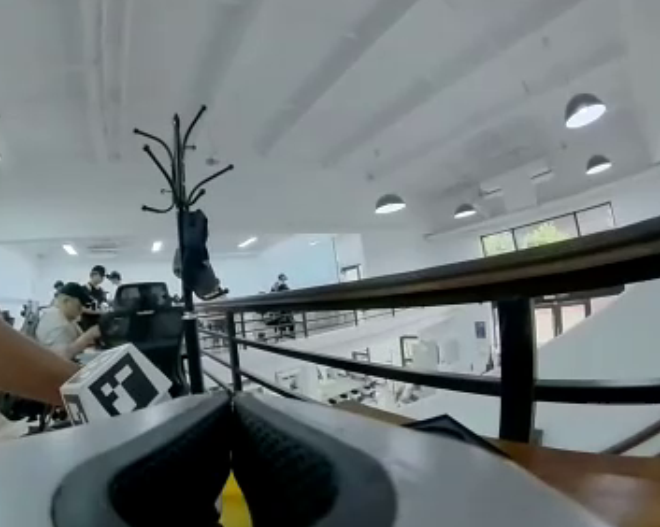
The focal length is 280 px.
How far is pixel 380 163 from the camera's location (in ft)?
21.245

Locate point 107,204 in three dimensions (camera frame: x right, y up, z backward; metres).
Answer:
(-3.526, 0.972, -3.533)

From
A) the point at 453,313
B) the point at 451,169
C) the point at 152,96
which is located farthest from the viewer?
the point at 453,313

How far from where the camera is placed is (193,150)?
4281 mm

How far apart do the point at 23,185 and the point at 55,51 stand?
2553mm

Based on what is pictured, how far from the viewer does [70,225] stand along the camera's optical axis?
3150mm

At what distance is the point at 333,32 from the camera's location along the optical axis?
2.959 metres

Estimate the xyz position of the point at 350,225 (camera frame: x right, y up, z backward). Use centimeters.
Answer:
(49.0, 88.2, -676.1)

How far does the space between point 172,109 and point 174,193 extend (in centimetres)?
340.1

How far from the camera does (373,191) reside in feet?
23.423

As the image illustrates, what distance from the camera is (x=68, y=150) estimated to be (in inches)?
113.11

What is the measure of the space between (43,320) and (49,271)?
4.177 m

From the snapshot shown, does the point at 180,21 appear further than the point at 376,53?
No

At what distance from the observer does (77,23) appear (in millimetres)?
1402

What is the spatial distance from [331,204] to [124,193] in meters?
4.326

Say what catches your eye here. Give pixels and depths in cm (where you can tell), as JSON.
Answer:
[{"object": "coat stand", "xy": [180, 197], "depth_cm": 91.6}, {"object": "black railing", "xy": [526, 286]}]

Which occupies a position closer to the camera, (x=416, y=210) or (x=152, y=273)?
(x=152, y=273)

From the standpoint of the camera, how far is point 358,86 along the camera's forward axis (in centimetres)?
406.9
